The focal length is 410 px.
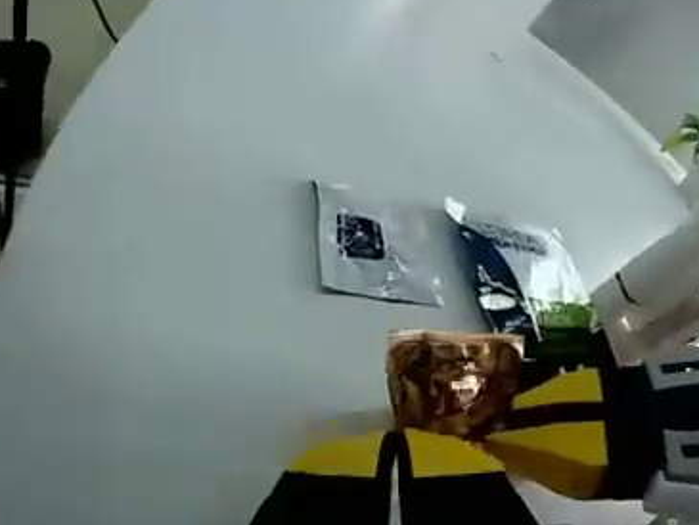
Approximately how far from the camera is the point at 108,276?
4.97 inches

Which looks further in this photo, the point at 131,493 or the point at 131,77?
the point at 131,77

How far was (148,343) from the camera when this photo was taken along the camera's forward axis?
12.1 centimetres

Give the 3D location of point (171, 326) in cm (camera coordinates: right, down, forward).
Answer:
(-6.1, 2.2, 12.8)

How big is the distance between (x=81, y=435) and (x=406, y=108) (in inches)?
11.30

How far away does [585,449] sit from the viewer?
0.362 ft

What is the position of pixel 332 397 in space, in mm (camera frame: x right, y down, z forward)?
(-7, 49, 141)

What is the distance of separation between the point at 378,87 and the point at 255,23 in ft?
0.364

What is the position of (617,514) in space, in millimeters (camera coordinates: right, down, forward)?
(146, 146, 158)

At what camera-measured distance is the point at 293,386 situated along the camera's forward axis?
137mm

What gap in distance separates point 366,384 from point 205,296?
0.068 m

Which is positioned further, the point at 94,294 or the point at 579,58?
the point at 579,58

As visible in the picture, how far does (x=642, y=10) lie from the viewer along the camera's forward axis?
75.59 inches

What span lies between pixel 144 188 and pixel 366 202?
0.110 meters

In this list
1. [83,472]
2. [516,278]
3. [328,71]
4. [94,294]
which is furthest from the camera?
[328,71]

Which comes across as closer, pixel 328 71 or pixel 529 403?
pixel 529 403

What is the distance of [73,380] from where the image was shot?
10.2cm

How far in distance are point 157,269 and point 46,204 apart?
5.7 cm

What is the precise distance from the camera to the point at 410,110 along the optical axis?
29.2cm

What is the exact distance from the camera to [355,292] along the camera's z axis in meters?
0.171

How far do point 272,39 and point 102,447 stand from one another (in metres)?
0.279

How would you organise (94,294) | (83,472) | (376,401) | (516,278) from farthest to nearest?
(516,278), (376,401), (94,294), (83,472)

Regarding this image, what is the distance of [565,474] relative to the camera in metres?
0.113
